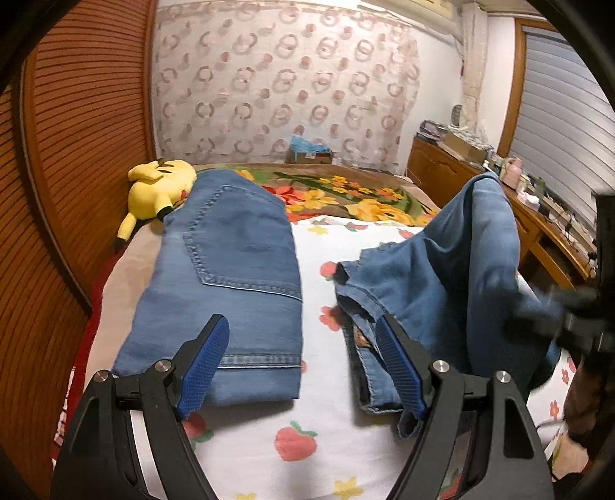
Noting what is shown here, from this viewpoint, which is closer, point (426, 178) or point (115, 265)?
point (115, 265)

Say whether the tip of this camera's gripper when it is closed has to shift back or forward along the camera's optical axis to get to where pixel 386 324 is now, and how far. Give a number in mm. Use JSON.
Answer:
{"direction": "back", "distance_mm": 31}

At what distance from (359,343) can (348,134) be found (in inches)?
76.70

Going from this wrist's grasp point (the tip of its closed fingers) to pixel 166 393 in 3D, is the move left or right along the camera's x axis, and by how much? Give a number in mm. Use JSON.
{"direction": "left", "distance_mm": 42}

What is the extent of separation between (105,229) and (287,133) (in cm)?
155.1

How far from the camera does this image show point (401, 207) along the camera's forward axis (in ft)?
3.469

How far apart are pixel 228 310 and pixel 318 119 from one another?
6.208 feet

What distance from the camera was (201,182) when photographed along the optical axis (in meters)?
0.271

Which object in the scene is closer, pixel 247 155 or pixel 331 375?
pixel 331 375

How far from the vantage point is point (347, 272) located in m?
0.271

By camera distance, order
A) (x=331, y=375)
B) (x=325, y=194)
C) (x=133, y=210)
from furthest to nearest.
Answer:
(x=325, y=194) > (x=133, y=210) > (x=331, y=375)

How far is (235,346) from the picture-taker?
167 mm

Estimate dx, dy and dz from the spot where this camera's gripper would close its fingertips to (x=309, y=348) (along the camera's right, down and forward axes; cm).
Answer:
(0.8, 4.9, 8.4)

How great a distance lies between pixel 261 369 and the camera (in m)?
0.163

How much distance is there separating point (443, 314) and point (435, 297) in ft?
0.068

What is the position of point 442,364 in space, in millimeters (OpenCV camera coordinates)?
(51, 38, 69)

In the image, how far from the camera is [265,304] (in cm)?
20.1

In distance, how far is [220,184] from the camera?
10.69 inches

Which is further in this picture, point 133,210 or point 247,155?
point 247,155

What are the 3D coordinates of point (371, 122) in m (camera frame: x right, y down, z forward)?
(0.592, -1.157, 1.703)

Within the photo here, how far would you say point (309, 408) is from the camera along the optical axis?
0.558 ft

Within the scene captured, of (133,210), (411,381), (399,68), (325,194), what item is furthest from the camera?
(399,68)

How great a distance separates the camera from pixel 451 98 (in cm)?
152.1

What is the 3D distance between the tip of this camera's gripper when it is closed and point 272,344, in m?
0.061

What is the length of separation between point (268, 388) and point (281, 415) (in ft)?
0.114

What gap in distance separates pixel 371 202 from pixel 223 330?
3.440 feet

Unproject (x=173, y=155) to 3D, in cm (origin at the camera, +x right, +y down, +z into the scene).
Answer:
(-108.7, -89.1, 168.4)
